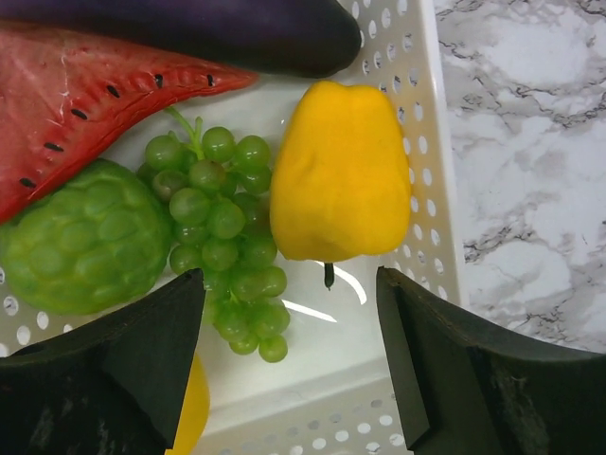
Question: The gripper tips — how far from the watermelon slice?
Answer: 120 mm

Question: For the yellow pepper at pixel (339,196), what's the left/right correction for the gripper?
Answer: 21 mm to the right

Question: How big is the gap between the gripper tips and the eggplant at pixel (304,38)?
Answer: 108 mm

Question: How far in front of the end effector tip, along its axis, is the yellow pepper at pixel (339,196)?
Answer: 37 mm

